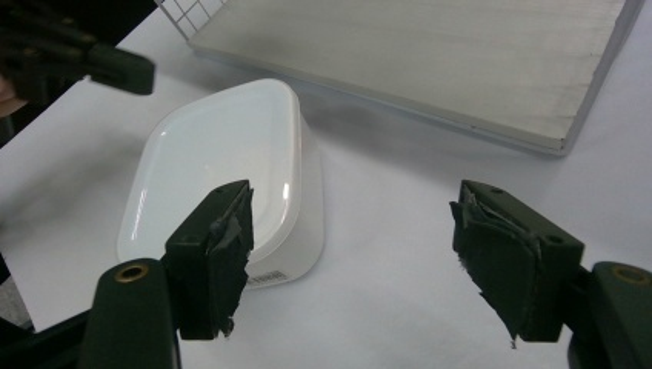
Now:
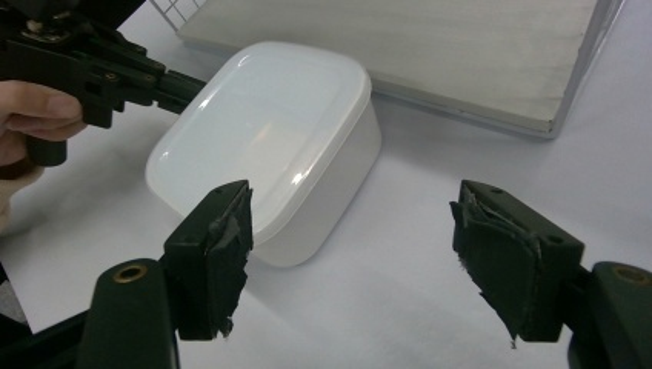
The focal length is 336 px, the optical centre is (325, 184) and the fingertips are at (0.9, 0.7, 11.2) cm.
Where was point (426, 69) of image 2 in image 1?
[436, 85]
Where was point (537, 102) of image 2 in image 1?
[548, 120]
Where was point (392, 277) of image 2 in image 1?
[391, 286]
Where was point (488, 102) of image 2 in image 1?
[499, 118]
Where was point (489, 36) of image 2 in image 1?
[500, 54]
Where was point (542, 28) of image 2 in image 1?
[552, 48]
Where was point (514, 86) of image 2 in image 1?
[525, 104]
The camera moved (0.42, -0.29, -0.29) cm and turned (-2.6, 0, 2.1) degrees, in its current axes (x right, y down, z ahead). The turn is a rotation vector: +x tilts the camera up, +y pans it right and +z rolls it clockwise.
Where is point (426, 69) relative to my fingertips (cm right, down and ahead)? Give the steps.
In image 1: (436, 85)
Lens distortion: small
With the camera's turn undone = (436, 85) rotated by (2.6, 0, -2.1) degrees = (434, 64)
Parallax in x = 434 - 426 = 8 px, too small to triangulate
Depth by eye ~ 22.8 cm
Right of the camera = (x - centre x) * depth / focal length = (426 - 325) * 22.8 / 336 = 6.9 cm
Down from the camera = (y - centre y) * depth / focal length = (69 - 184) * 22.8 / 336 = -7.8 cm
From the fingertips = (right, down, depth) - fingertips = (6.9, -7.8, 22.8) - (0.9, 0.7, 11.2) = (6.0, -8.5, 11.6) cm
Would closing now pinch that exact spot? no
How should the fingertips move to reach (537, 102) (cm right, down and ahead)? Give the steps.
In image 1: (548, 120)
Lens distortion: small, but the parallax is too slight for a reliable depth
Depth by eye ~ 18.8 cm
Right of the camera = (x - centre x) * depth / focal length = (537 - 325) * 18.8 / 336 = 11.9 cm
Down from the camera = (y - centre y) * depth / focal length = (102 - 184) * 18.8 / 336 = -4.6 cm
From the fingertips = (right, down, depth) - fingertips = (11.9, -4.6, 18.8) - (0.9, 0.7, 11.2) = (11.0, -5.3, 7.6) cm
Would closing now pinch that exact spot? no
